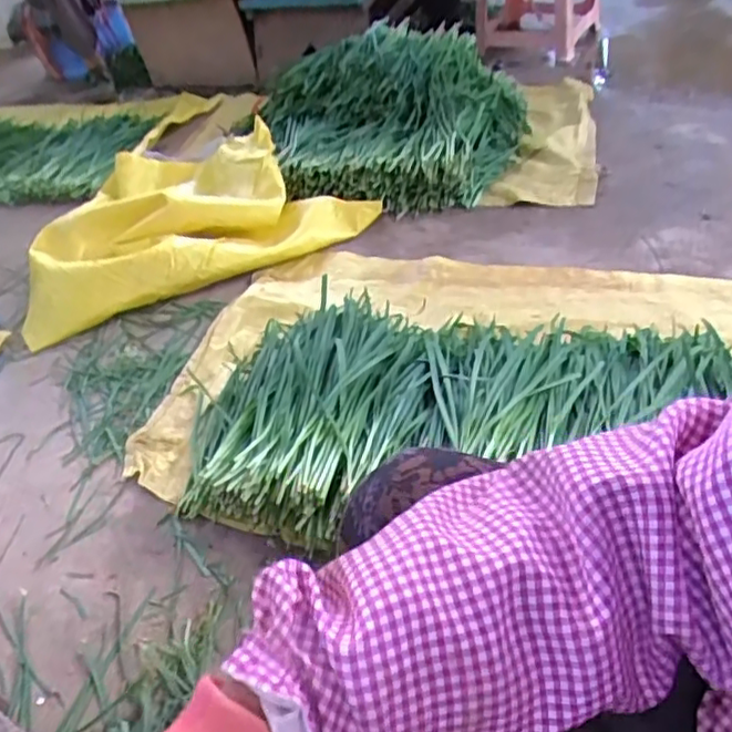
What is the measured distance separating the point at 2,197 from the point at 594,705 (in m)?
1.649

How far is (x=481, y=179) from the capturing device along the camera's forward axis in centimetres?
137.2

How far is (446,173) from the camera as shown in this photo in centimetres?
133.2

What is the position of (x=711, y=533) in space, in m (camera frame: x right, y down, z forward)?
(0.139, 0.067, 0.277)

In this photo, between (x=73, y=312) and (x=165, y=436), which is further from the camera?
(x=73, y=312)

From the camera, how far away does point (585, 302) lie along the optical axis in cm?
107.0

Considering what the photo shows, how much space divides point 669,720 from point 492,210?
3.612ft

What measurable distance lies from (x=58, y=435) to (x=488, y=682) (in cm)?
89.7

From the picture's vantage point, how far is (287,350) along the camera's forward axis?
0.908m

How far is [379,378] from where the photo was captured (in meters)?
0.883

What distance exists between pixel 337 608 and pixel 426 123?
123.5cm

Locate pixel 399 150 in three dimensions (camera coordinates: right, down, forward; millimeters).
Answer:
(66, -428, 1369)

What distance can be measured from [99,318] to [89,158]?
0.511 meters

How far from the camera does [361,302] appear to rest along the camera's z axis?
1.030m

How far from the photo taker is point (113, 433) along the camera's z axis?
100.4 centimetres

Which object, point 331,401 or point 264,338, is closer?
point 331,401

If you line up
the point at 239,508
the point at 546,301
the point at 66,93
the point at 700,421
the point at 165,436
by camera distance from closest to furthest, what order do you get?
the point at 700,421
the point at 239,508
the point at 165,436
the point at 546,301
the point at 66,93

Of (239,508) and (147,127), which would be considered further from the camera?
(147,127)

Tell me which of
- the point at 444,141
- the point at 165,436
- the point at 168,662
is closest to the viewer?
the point at 168,662

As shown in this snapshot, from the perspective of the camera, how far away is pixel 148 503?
0.912 m

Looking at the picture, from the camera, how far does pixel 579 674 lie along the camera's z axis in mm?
293

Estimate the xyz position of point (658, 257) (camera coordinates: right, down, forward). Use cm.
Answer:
(48.8, -18.1, 115.2)

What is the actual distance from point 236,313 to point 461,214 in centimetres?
47.5
